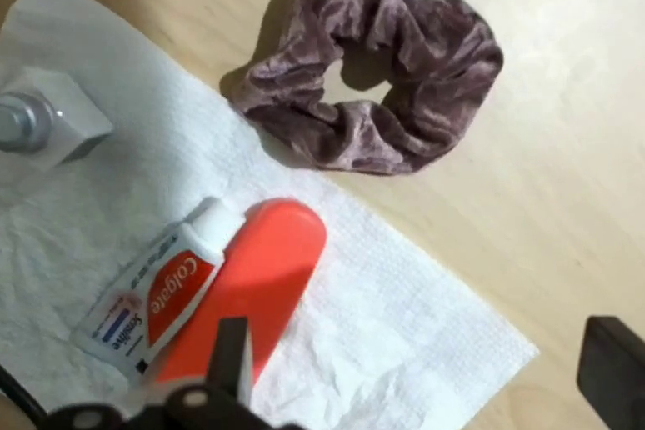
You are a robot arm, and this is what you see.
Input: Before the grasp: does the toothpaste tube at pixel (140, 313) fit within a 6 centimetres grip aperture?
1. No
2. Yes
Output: 2.
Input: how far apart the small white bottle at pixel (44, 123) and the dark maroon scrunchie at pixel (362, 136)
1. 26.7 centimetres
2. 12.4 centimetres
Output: 2.
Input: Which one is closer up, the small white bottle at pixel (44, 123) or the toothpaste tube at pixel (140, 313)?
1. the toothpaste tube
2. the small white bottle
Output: 2.
